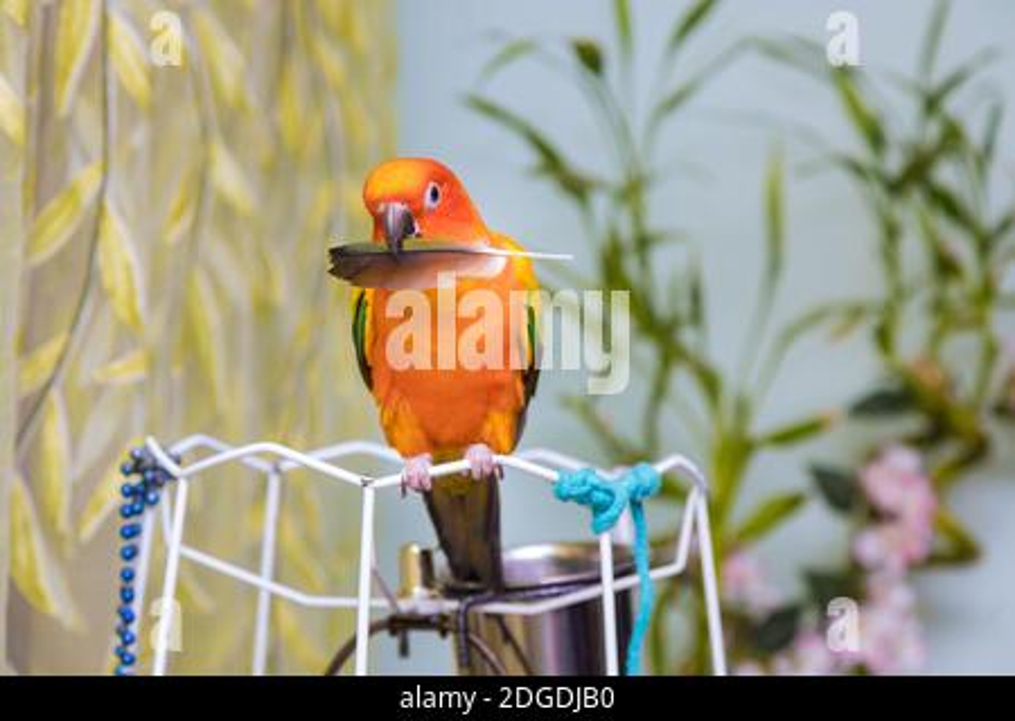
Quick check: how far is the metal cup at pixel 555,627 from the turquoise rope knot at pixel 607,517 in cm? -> 16.8
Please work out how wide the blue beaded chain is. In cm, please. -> 0.9
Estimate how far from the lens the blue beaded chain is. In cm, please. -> 84.5
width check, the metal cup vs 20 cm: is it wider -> No
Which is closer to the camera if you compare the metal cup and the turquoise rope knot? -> turquoise rope knot
